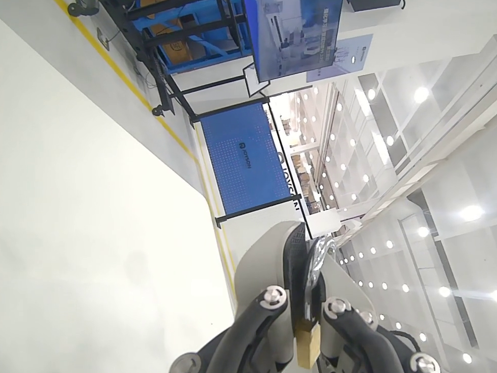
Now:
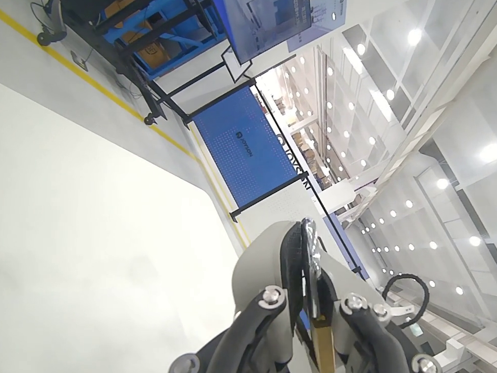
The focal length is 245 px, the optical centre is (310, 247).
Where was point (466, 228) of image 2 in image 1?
[438, 277]
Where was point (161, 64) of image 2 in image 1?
[182, 62]
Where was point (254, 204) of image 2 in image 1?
[242, 214]
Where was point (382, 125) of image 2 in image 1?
[377, 166]
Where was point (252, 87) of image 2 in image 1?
[264, 105]
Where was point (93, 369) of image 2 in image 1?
[76, 364]
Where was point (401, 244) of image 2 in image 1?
[375, 281]
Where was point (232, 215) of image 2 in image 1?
[218, 220]
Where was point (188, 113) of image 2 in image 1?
[196, 113]
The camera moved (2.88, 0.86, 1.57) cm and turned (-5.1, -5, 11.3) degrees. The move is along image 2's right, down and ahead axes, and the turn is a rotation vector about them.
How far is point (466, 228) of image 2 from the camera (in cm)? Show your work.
Match in image 1: (438, 277)
Lens distortion: small
Without the rotation = (438, 277) rotated by (5.1, 5, -11.3) degrees = (468, 227)
Shift in x = 468 − 466 = 2 px, too small to triangulate
Estimated depth ≈ 597.9 cm
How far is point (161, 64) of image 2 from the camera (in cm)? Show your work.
Match in image 1: (182, 62)
Lens distortion: too large to triangulate
Estimated depth ≈ 237.5 cm
